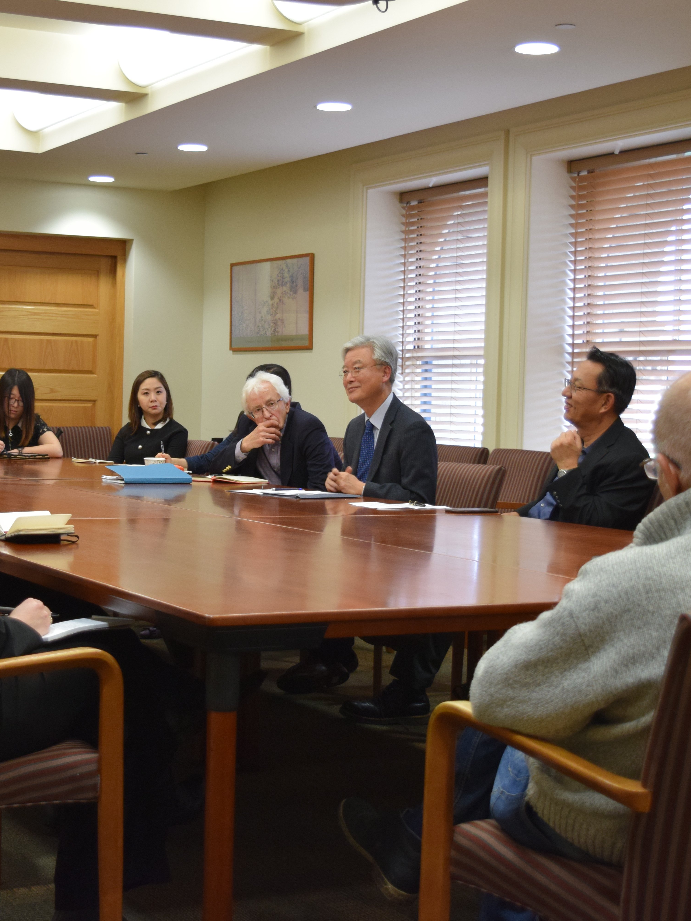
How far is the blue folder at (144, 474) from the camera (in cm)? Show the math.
Opposite edges: (107, 466), (192, 480)
Real size ≈ 36.3 cm
Apparent size = √((192 - 107)² + (480 - 466)²) = 86 px
Focal length ≈ 1230 px
Depth = focal length × real size / apparent size = 1230 × 36.3 / 86 = 519.2 cm
